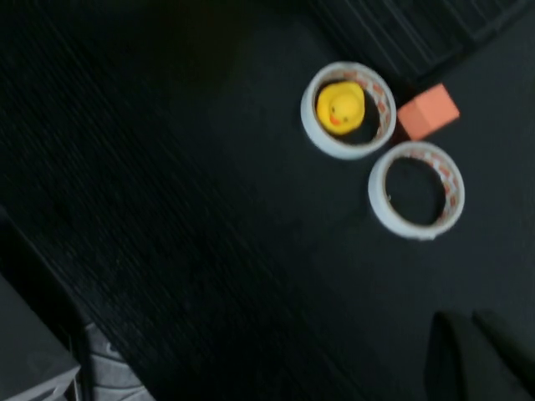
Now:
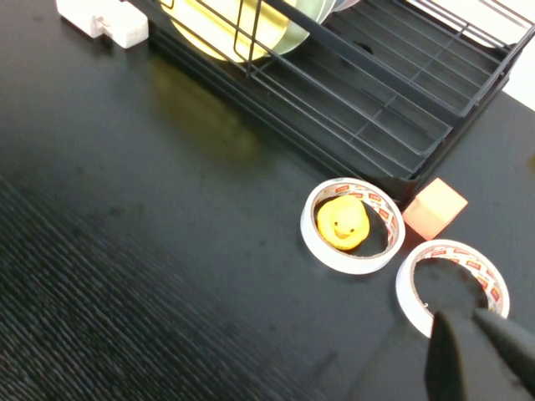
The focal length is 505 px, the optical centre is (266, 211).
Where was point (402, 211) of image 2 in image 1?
[398, 108]
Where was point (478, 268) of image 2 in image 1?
[447, 175]
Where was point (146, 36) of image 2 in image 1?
out of view
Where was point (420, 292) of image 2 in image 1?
[388, 185]
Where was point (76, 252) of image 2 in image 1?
[91, 81]
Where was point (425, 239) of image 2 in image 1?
[410, 139]
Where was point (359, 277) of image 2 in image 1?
[339, 161]
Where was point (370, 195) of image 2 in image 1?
[374, 86]
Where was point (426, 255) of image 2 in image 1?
[406, 154]
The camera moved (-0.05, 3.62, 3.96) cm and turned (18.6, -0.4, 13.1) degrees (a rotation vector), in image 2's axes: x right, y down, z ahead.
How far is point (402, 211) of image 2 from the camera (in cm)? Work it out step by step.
Same point in image 1: (398, 108)
Lens distortion: small
Without the rotation = (398, 108) rotated by (-18.6, 0.4, -13.1) degrees = (391, 245)
Parallax in y = 245 - 211 = 34 px
Pixels from centre = 245 - 211 = 34 px
Depth = (focal length * move down - pixels from centre * move ahead) / parallax = (505 * 3.62 - 34 * 3.96) / 34 = (1828.1 - 134.64) / 34 = 1693.46 / 34 = 49.8 cm
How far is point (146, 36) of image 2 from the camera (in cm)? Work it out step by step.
Same point in image 1: out of view, so can't triangulate
Depth ≈ 55.0 cm
